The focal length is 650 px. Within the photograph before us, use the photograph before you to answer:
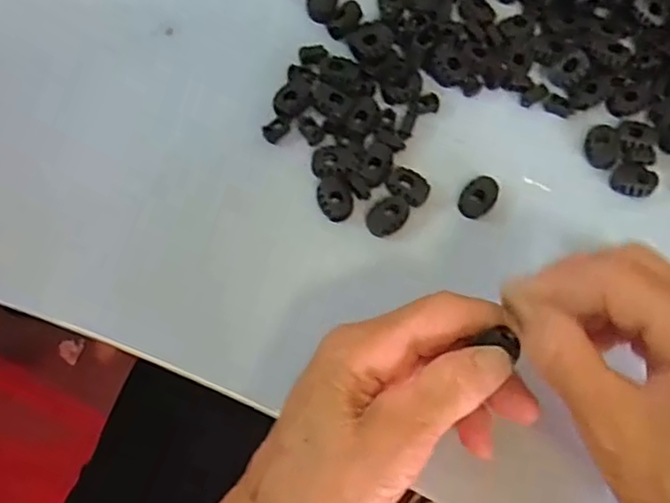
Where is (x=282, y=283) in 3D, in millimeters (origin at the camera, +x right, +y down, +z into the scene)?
(-25, 16, 316)

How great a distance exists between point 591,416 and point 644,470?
2.1 cm

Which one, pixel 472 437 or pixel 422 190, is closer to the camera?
pixel 472 437

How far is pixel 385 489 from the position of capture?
0.226 meters

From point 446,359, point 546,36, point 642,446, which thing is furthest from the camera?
point 546,36

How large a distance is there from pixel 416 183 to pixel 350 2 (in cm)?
10.9

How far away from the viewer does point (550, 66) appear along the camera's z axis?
0.349 meters

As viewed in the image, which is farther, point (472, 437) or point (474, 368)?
point (472, 437)

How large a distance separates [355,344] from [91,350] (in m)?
0.865

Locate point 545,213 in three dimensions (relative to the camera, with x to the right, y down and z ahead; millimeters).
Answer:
(106, -19, 330)

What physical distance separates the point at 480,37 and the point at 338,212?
0.421 ft

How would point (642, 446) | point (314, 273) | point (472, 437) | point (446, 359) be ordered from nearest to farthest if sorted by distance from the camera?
point (642, 446), point (446, 359), point (472, 437), point (314, 273)

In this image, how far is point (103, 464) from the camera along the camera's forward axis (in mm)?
452

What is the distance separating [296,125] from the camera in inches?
13.23

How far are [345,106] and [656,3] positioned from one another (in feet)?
0.594

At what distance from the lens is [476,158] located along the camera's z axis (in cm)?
33.8

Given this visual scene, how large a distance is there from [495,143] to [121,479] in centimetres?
32.8

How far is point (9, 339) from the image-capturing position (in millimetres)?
1028

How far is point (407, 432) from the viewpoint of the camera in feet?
0.745

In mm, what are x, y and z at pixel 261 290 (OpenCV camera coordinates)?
(-36, 19, 316)

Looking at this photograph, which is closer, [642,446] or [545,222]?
[642,446]

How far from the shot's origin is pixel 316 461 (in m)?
0.226

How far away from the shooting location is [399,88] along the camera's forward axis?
340 mm
